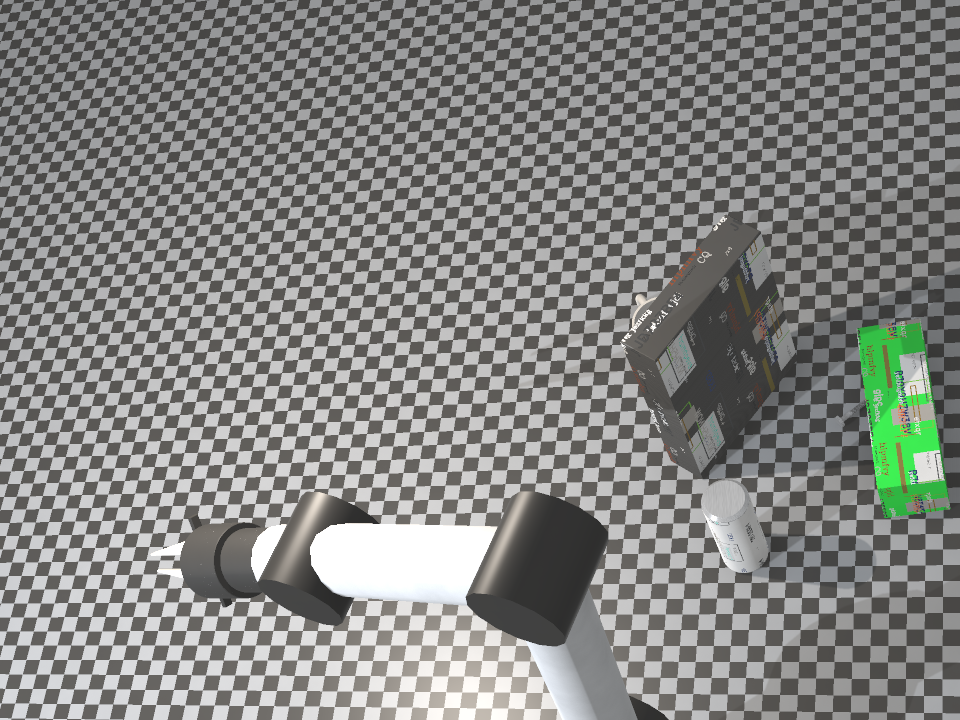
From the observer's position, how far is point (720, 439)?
2300mm

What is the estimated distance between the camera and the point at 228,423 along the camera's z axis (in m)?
2.556

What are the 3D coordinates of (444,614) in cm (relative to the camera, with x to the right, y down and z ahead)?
(-4.2, 29.8, 231.7)

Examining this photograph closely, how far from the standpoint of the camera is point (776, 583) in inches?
87.30

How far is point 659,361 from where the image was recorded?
6.905 feet

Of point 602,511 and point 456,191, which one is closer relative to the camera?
point 602,511

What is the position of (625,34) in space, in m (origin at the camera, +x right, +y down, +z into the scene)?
(0.200, -0.447, 2.714)

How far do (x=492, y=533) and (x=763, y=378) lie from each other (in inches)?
29.57

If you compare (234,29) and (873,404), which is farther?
(234,29)

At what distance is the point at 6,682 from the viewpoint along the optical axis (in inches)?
96.17

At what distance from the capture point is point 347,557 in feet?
5.862

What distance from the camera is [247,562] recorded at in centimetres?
192.0

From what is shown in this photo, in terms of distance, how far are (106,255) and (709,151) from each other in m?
0.857

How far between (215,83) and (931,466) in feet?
4.127

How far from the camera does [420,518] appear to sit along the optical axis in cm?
239.6

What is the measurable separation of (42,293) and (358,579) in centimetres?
115.0

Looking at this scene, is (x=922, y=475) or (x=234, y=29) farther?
(x=234, y=29)
